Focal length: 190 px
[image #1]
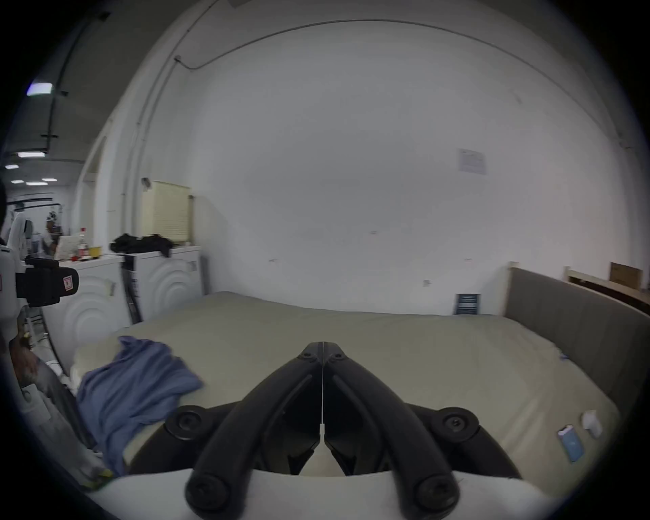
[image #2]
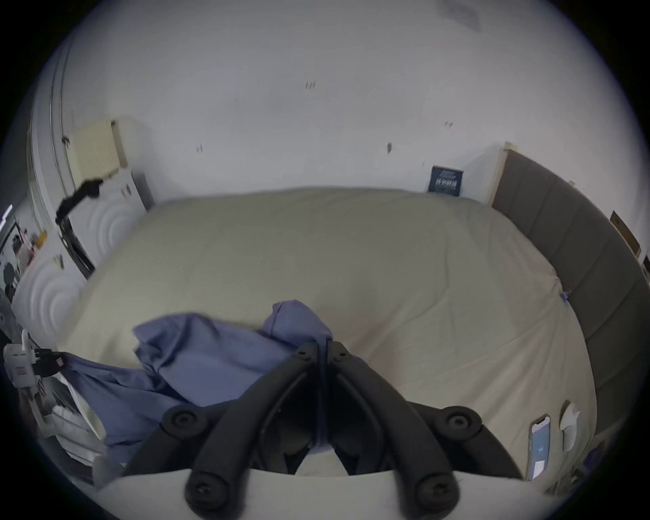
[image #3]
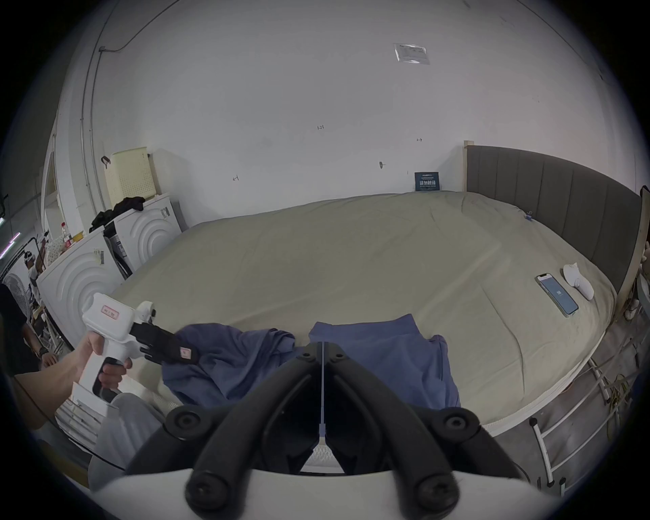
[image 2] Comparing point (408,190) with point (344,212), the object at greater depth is point (408,190).
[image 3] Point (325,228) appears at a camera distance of 0.71m.
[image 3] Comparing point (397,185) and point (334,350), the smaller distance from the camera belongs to point (334,350).
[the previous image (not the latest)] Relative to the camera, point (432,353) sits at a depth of 0.30m.
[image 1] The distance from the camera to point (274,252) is 1.24m.
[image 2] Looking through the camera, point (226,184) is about 0.92m away.
